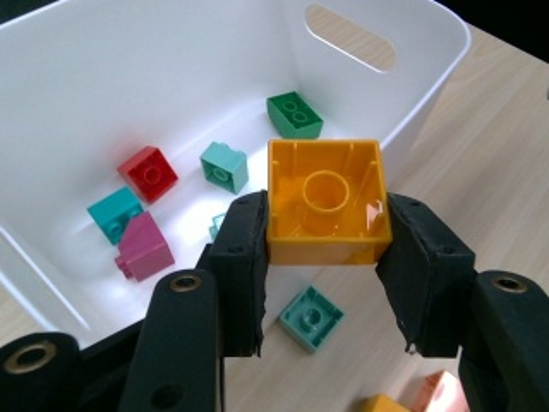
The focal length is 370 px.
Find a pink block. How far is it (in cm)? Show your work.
Pixel: (143, 249)
Opposite edges: (127, 227), (153, 273)
Apparent size = sqrt((153 - 127)^2 + (273 - 227)^2) = 53 px
True size: about 3.7 cm
Depth = focal length * true size / apparent size = 370 * 3.7 / 53 = 25.8 cm
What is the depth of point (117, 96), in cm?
25.5
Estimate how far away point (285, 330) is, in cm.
25.9
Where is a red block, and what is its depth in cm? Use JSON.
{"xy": [153, 172], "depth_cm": 29.0}
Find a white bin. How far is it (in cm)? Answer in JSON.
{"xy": [36, 258], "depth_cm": 20.5}
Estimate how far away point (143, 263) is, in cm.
24.5
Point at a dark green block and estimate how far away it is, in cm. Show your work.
Pixel: (297, 115)
Opposite edges: (277, 132), (306, 105)
Apparent size = sqrt((306 - 277)^2 + (132 - 105)^2) = 40 px
True size: about 3.6 cm
Depth = focal length * true size / apparent size = 370 * 3.6 / 40 = 33.3 cm
